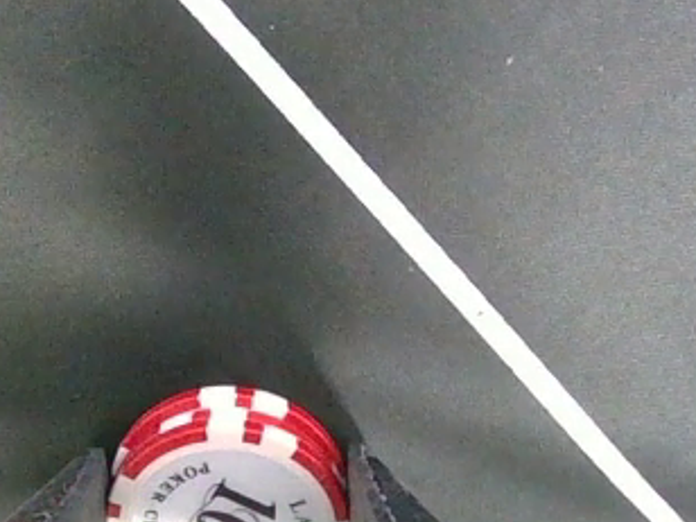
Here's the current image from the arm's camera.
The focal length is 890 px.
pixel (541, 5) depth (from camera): 12.6 cm
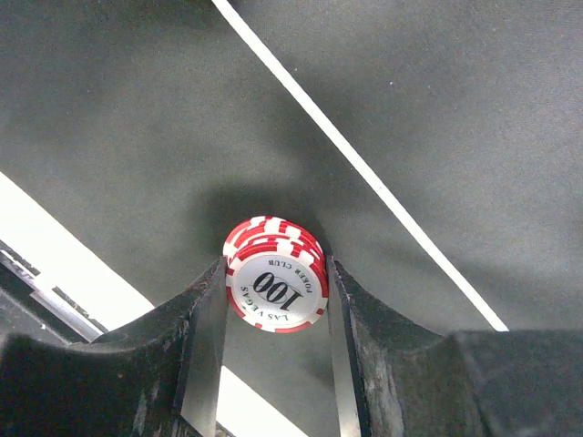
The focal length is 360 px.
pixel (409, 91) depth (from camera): 12.1 cm
